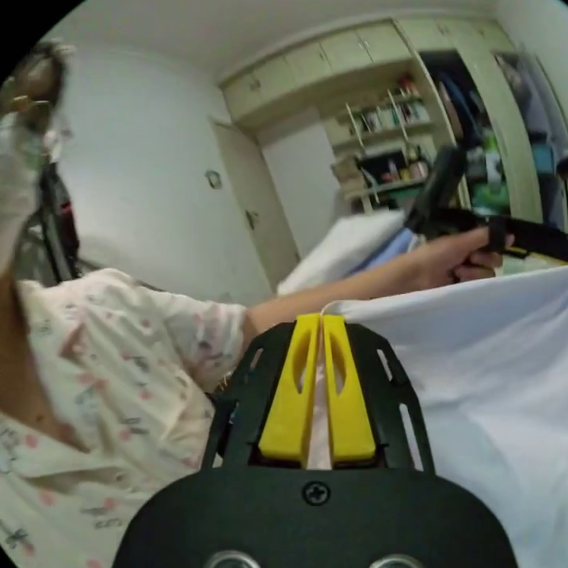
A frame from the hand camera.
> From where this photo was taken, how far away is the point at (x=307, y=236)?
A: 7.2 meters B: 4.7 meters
B
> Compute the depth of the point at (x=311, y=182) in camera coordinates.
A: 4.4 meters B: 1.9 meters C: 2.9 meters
A
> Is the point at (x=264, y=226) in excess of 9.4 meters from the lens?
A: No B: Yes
A
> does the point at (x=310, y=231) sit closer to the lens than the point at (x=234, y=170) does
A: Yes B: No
B
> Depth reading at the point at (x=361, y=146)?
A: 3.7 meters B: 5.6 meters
A
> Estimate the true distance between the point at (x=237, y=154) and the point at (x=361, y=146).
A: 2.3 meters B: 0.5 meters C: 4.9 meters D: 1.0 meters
A
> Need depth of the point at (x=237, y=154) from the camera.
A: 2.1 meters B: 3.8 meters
B
